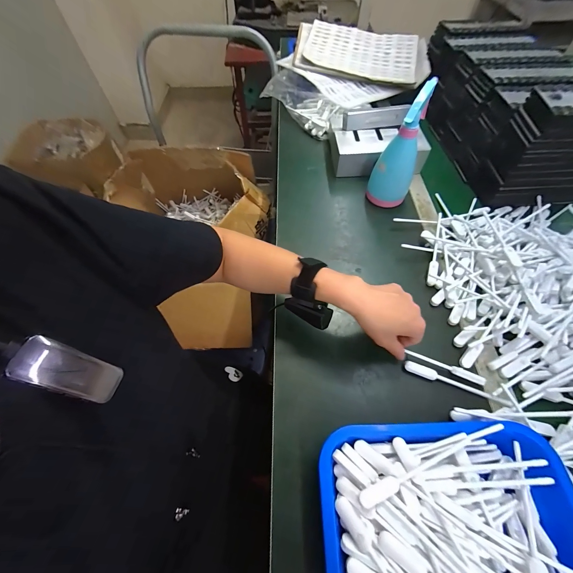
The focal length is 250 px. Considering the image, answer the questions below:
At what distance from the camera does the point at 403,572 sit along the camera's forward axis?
240 millimetres

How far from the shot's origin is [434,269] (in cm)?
43.8

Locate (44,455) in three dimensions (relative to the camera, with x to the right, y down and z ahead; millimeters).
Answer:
(-153, 107, 161)

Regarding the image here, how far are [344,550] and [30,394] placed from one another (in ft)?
1.007

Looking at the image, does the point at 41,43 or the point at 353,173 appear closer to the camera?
the point at 353,173

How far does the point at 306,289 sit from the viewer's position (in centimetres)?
32.7

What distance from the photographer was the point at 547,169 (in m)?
0.469

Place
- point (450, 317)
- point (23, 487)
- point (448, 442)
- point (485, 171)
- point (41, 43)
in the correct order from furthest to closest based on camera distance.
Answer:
point (41, 43) → point (485, 171) → point (450, 317) → point (448, 442) → point (23, 487)

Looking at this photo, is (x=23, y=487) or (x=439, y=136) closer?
(x=23, y=487)

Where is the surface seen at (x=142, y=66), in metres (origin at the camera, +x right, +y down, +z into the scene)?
(-0.477, -0.730, 0.838)

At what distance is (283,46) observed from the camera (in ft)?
3.296

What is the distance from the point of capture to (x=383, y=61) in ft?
2.335

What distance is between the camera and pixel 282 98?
706mm

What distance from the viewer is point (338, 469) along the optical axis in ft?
0.935

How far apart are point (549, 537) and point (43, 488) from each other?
1.503 feet

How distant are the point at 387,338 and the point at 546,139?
0.443 m

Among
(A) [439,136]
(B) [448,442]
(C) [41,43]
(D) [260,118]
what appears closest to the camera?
(B) [448,442]

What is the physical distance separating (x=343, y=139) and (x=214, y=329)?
1.935ft

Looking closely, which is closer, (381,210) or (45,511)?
(45,511)

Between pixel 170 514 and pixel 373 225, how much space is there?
53.6 centimetres

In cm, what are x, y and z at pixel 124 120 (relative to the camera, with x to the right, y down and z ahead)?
(-108.4, -110.7, 169.2)

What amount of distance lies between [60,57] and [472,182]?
2.273 m

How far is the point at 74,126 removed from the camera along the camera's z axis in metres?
1.147
